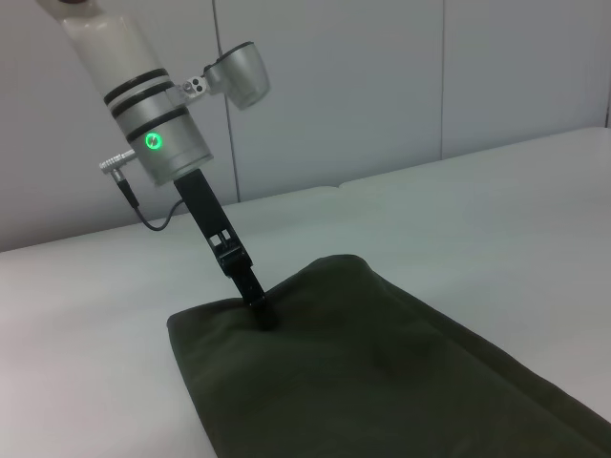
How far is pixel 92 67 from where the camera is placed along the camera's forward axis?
1.472ft

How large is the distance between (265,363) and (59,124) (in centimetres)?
50.0

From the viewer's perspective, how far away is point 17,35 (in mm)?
737

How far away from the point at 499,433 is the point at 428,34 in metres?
0.736

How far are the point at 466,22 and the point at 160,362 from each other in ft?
2.533

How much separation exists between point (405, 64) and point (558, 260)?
46.7 cm

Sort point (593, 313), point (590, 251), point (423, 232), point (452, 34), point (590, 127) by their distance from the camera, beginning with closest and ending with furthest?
point (593, 313) → point (590, 251) → point (423, 232) → point (452, 34) → point (590, 127)

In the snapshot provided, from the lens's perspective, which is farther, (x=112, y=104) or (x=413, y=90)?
(x=413, y=90)

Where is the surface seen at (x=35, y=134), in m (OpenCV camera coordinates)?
(-0.367, -0.130, 0.780)

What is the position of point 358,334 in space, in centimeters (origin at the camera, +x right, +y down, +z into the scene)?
(4.2, 9.1, 50.9)

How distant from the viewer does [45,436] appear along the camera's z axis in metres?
0.418

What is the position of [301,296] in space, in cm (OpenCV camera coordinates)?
(-0.9, 6.4, 56.9)

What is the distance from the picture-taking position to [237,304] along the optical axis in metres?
0.568

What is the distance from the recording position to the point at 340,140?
0.956 metres

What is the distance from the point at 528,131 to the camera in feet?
3.636

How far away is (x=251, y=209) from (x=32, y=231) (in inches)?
12.03

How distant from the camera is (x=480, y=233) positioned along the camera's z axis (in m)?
0.708

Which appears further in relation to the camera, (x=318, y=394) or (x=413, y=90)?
(x=413, y=90)

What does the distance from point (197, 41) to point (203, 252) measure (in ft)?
1.023

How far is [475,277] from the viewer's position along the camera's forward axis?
601 millimetres

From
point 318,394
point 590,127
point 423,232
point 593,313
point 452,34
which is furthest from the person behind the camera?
point 590,127

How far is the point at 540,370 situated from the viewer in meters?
0.447
